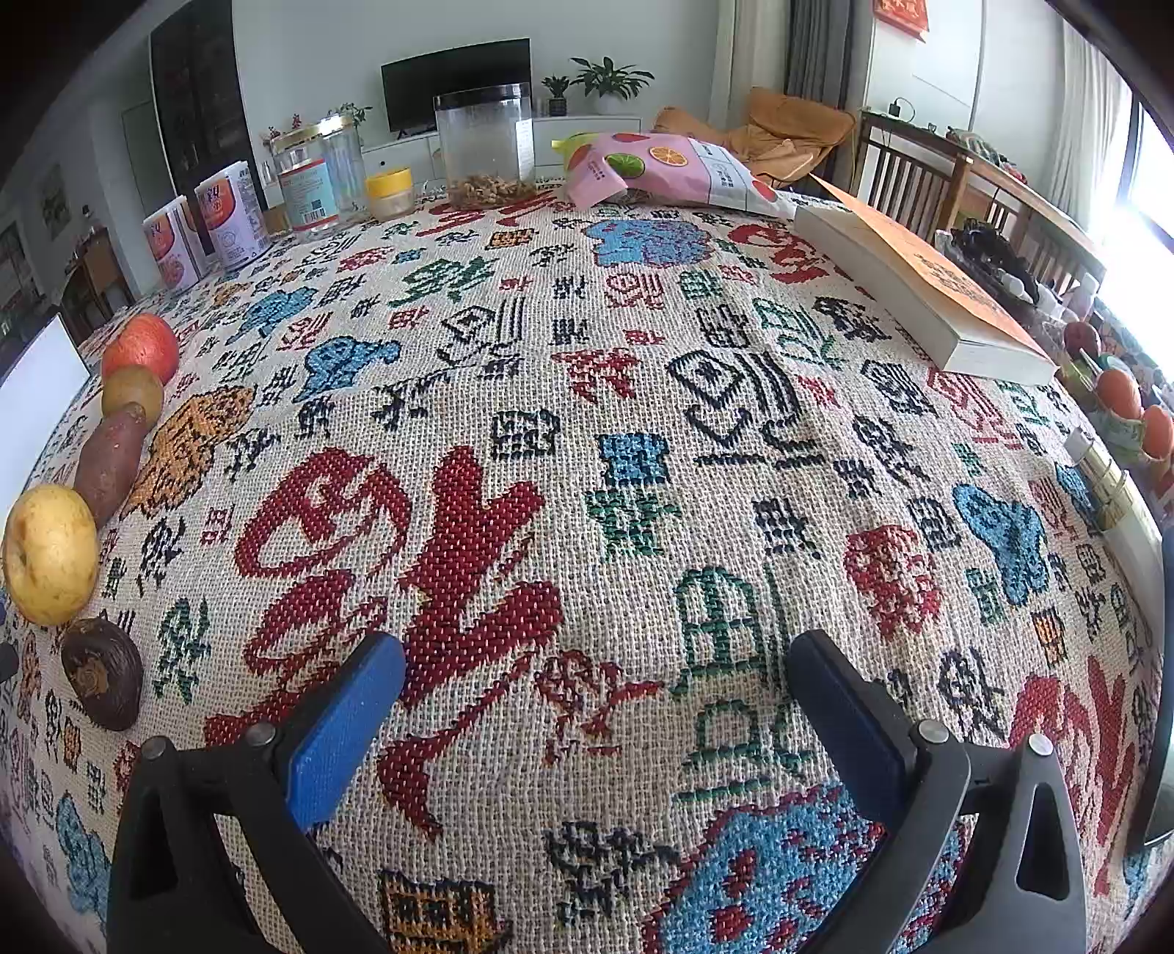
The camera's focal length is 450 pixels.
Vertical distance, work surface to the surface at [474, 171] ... 3.3 cm
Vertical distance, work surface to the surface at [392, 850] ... 0.0 cm
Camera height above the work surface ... 11.0 cm
